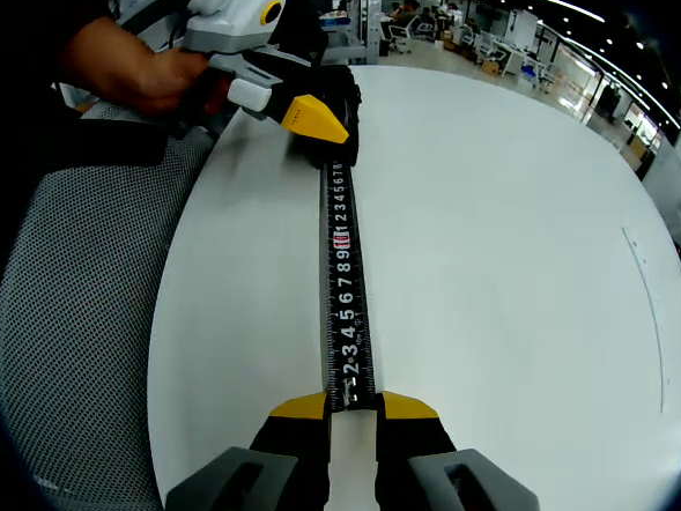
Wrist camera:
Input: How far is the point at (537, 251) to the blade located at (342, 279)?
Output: That's roughly 169 millimetres.
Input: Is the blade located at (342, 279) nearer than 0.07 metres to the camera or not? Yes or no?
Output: no
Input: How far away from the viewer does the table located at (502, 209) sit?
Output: Looks like 182 millimetres.
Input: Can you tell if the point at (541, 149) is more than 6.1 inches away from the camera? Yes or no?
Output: yes
